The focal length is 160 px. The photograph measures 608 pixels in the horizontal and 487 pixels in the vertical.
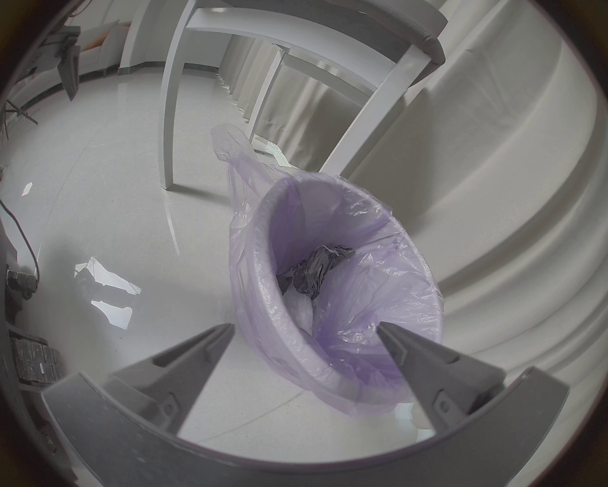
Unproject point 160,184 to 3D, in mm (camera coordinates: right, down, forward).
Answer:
(-368, -153, 324)

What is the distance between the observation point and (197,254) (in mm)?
294

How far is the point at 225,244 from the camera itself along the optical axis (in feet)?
1.104

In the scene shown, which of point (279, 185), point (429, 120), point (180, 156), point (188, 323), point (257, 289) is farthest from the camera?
point (180, 156)

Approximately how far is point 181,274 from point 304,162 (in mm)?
558

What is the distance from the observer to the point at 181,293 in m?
0.241

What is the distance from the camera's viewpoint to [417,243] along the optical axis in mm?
264

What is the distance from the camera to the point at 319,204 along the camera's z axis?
0.632 feet

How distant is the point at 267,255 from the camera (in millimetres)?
94

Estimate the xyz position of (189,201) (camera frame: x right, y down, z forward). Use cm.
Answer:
(-27.9, -10.2, 34.4)

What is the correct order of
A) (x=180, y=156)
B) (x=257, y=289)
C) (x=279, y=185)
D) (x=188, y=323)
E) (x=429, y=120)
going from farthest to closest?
(x=180, y=156) > (x=188, y=323) > (x=429, y=120) > (x=279, y=185) > (x=257, y=289)

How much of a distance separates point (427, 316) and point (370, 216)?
0.150 m

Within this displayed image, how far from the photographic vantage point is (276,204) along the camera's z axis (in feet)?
0.410

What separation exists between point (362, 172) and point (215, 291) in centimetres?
34.4

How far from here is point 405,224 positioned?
0.300 metres

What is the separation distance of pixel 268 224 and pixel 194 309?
0.245 m

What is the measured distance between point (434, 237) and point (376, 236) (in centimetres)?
11.3

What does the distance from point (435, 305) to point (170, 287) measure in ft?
1.308

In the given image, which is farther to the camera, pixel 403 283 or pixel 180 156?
pixel 180 156

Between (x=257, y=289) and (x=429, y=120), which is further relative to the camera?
(x=429, y=120)

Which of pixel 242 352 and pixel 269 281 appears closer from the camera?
pixel 269 281

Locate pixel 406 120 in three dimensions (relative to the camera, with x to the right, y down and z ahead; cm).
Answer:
(15.8, -18.9, 18.9)

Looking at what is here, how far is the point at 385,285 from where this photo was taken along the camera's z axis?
203 mm
